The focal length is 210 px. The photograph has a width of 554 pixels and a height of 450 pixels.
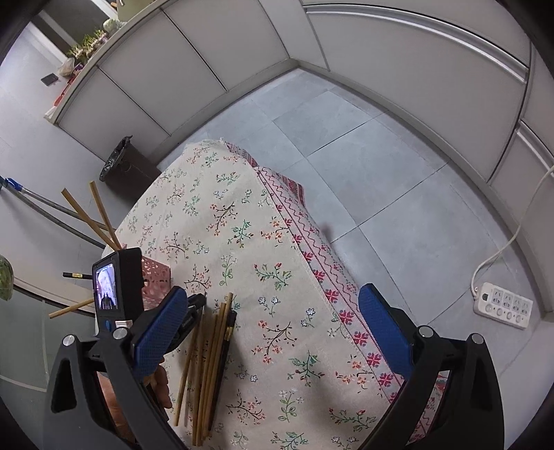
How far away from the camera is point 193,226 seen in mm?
346

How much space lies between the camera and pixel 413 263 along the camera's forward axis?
41.1 cm

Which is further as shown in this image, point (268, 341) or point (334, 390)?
point (268, 341)

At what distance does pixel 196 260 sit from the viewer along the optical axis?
325 millimetres

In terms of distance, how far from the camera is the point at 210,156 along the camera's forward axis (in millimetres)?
416

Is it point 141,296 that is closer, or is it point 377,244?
point 141,296

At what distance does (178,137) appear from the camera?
41.91 inches

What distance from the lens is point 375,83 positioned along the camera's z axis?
511 mm

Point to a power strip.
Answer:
(503, 304)

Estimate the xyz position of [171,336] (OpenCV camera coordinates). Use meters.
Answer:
(-0.049, 0.052, 0.084)

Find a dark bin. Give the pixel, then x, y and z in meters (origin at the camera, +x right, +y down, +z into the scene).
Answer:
(126, 166), at (-0.707, -0.301, 0.820)

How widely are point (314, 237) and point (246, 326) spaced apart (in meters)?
0.14

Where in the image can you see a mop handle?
(61, 209)

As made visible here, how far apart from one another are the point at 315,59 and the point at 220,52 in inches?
18.45

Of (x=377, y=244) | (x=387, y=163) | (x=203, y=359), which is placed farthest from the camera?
(x=387, y=163)

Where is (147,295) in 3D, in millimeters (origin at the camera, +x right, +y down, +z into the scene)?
(-192, 102, 274)

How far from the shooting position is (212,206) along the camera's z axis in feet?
1.12

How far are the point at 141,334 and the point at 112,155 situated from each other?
4.133ft

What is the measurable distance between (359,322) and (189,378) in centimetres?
25.3

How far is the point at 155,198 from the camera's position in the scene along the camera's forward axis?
43.6 cm
